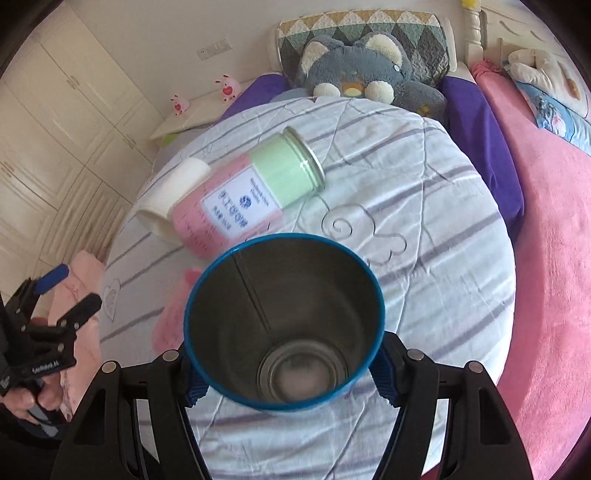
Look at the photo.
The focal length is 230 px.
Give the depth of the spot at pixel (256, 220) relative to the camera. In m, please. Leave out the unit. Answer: 0.191
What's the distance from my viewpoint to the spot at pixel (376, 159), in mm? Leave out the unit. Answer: 210
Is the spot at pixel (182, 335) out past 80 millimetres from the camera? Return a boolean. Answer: True
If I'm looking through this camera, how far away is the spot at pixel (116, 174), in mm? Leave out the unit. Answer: 1403
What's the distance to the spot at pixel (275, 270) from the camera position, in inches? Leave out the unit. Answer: 4.3
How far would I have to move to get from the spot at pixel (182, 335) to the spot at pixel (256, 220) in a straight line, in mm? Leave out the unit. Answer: 110
